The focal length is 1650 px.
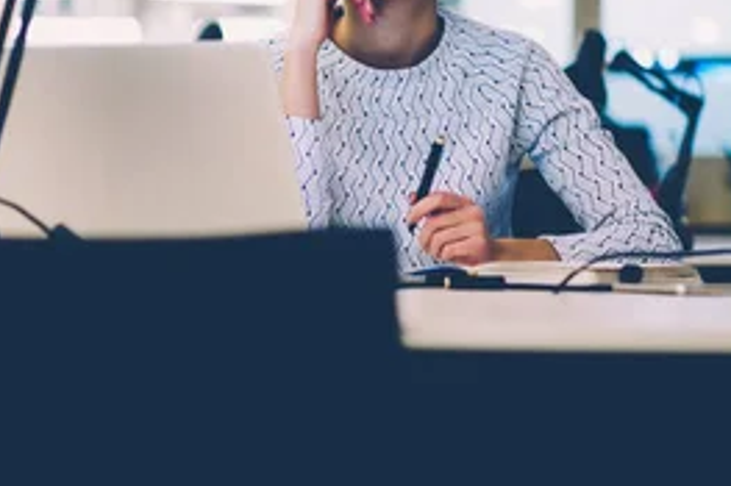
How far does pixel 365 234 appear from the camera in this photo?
1.13 meters

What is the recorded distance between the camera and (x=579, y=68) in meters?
3.96

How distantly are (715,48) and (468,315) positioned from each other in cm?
758

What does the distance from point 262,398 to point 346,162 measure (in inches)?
47.1

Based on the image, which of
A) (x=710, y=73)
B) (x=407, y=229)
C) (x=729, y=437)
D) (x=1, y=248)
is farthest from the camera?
(x=710, y=73)

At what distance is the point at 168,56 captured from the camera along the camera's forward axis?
70.9 inches

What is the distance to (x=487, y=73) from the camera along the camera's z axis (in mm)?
2375

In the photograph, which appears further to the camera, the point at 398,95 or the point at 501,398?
the point at 398,95

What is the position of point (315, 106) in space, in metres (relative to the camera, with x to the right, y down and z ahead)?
(-0.07, -0.19, 2.25)

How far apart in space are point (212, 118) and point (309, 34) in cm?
51

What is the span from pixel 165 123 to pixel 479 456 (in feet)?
1.65

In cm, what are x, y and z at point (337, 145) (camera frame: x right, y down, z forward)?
(-4, -14, 234)

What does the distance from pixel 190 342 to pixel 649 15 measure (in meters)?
8.12

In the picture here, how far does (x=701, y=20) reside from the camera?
8.91 m

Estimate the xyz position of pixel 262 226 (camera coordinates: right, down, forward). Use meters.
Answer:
(-0.11, -0.02, 1.77)

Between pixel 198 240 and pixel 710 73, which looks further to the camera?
pixel 710 73

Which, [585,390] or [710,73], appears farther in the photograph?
[710,73]

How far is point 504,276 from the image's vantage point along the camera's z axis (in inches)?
81.9

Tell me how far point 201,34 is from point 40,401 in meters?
2.62

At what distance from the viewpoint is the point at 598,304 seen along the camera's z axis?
1.76 m

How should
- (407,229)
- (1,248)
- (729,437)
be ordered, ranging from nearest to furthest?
(1,248), (729,437), (407,229)

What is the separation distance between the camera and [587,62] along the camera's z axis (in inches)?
160

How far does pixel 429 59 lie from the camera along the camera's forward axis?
94.2 inches
